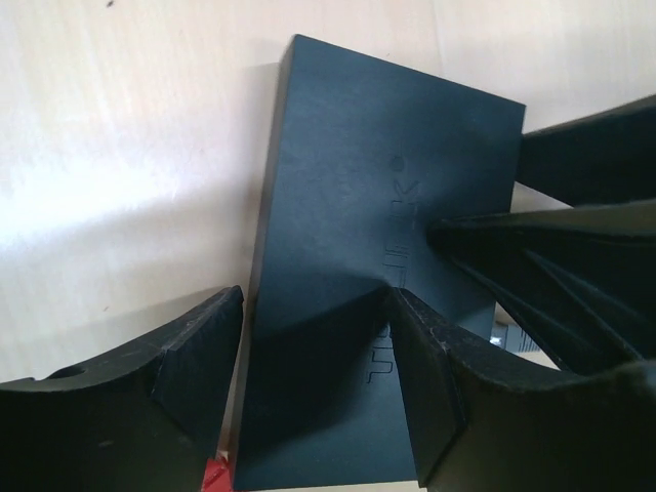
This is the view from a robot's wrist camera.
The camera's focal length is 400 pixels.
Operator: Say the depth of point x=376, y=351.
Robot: 14.6 cm.
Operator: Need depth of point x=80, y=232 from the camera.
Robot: 13.8 cm.
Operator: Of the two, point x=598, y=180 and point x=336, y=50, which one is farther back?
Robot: Point x=598, y=180.
